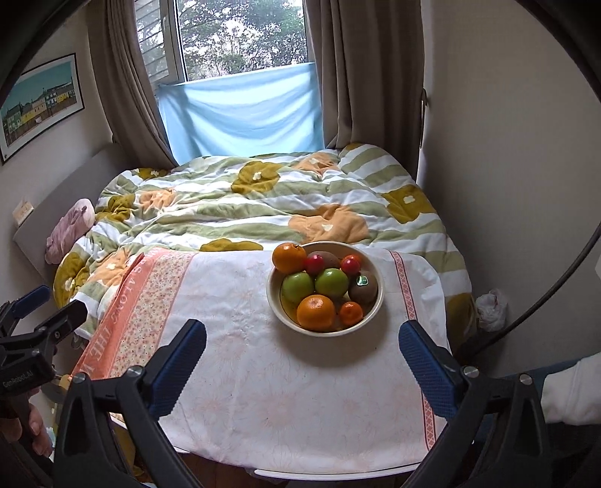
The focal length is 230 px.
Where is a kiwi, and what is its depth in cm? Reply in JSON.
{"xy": [363, 289], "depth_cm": 35.5}
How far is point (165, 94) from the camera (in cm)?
111.3
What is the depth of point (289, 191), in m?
0.91
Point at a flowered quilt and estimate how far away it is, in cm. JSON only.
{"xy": [244, 210], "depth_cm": 90.3}
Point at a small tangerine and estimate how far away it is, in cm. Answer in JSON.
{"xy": [351, 312], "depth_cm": 33.3}
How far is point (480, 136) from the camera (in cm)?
61.7
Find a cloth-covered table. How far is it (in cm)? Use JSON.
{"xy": [263, 394], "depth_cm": 28.8}
